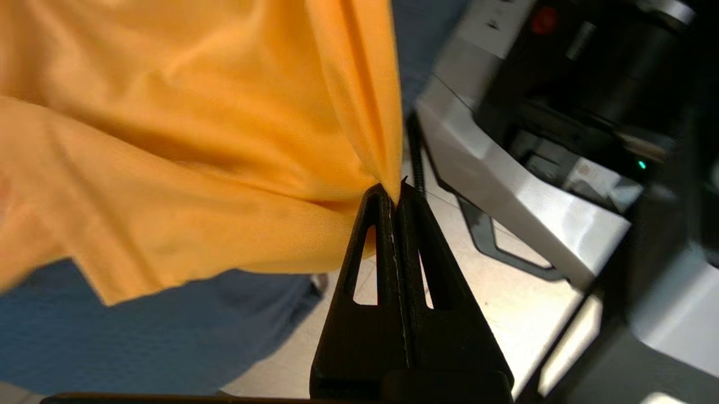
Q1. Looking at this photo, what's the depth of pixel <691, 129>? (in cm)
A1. approx. 21.6 cm

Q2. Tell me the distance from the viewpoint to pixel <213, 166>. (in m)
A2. approx. 0.167 m

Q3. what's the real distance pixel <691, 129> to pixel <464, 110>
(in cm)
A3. approx. 28.8 cm

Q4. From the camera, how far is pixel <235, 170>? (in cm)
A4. approx. 16.7 cm

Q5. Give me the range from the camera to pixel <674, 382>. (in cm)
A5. approx. 20.8 cm

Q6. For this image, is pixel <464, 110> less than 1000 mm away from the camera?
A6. yep

